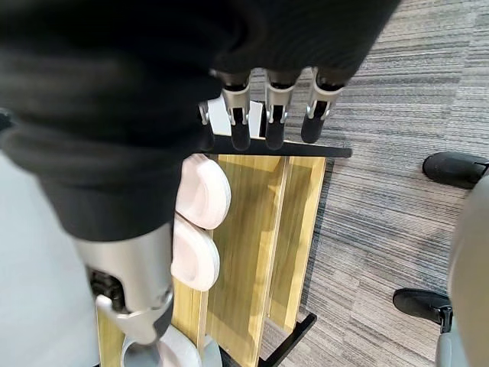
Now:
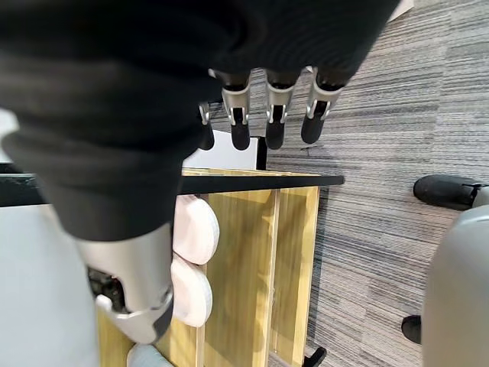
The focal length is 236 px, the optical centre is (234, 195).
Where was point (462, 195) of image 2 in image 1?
[474, 173]
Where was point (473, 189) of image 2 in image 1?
[484, 168]
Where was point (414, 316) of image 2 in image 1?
[406, 289]
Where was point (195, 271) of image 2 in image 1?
[202, 236]
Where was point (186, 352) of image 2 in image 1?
[187, 314]
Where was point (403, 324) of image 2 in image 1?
[395, 296]
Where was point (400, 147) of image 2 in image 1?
[415, 120]
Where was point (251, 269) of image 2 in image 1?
[253, 238]
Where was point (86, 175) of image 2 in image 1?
on the gripper
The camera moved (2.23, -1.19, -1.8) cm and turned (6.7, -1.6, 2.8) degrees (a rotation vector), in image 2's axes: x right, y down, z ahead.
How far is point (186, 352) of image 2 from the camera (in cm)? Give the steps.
Same point in image 1: (187, 314)
Lens distortion: small
Corrected for the turn = (187, 314) rotated by (-6.7, 1.6, -2.8) degrees = (198, 352)
Disparity in x = 198 - 186 = 12 px
Pixels from centre = 198 - 234 = -36 px
Depth = (focal length * move right - pixels from centre * move ahead) / disparity = (236 * 2.23 - (-36) * (-1.8)) / 12 = (526.28 - 64.8) / 12 = 461.48 / 12 = 38.5 cm
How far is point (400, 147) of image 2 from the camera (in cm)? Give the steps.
Same point in image 1: (415, 120)
Lens distortion: small
Corrected for the turn = (415, 120) rotated by (-6.7, 1.6, -2.8) degrees = (416, 139)
Disparity in x = 416 - 400 = 16 px
Pixels from centre = 416 - 234 = 182 px
Depth = (focal length * move right - pixels from centre * move ahead) / disparity = (236 * 2.23 - 182 * (-1.8)) / 16 = (526.28 - (-327.6)) / 16 = 853.88 / 16 = 53.4 cm
